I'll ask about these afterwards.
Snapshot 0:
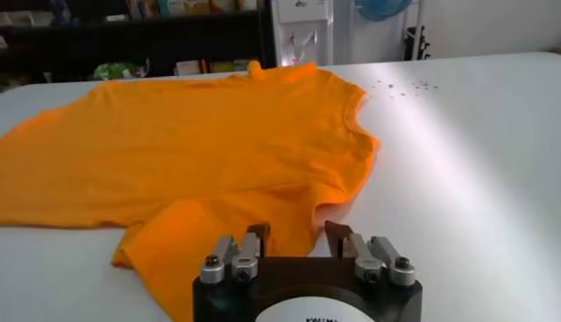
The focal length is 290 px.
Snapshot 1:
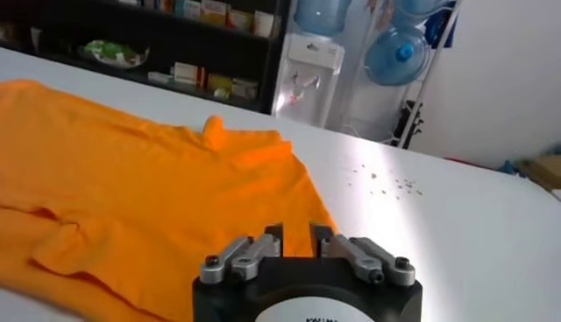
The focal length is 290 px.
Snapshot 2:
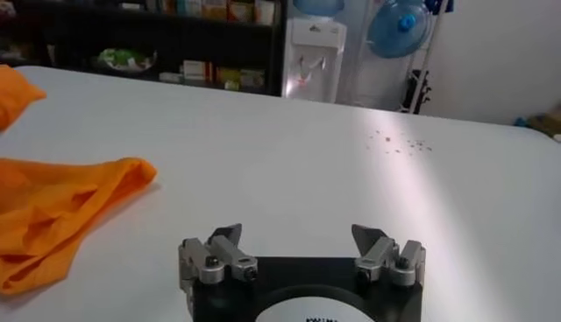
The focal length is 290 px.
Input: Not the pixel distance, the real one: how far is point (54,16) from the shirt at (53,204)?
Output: 90.8 in
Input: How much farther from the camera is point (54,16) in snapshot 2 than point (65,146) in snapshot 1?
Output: 61.0 in
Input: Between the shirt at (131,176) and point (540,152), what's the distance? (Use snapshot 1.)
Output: 91.6 in
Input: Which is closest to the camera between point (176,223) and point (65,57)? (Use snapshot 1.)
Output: point (176,223)
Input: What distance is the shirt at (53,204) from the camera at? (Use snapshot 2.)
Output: 11.4 in
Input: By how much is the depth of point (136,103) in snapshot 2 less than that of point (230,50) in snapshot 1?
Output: 48.3 in
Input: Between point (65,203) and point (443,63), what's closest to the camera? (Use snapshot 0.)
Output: point (65,203)
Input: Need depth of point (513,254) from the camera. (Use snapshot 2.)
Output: 11.4 in
